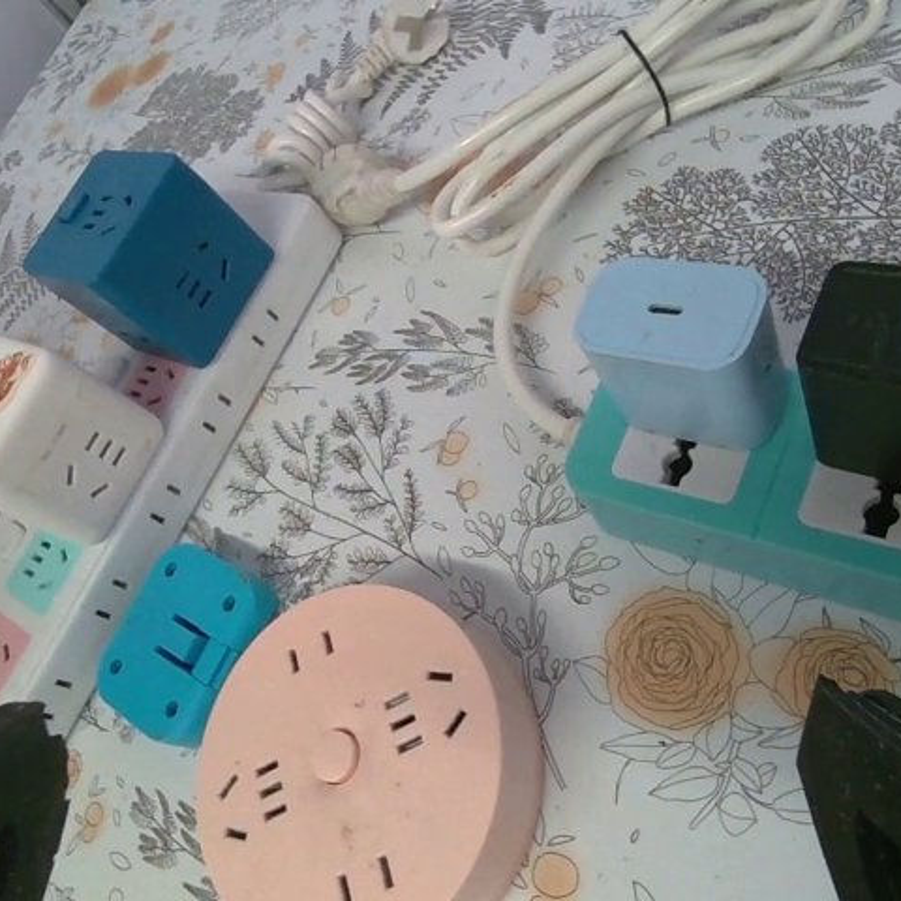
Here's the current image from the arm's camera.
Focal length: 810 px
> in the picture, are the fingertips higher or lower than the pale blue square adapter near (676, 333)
lower
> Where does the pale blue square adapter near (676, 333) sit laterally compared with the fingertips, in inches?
2.0 inches right
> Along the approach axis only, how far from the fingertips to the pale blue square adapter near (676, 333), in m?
0.106 metres
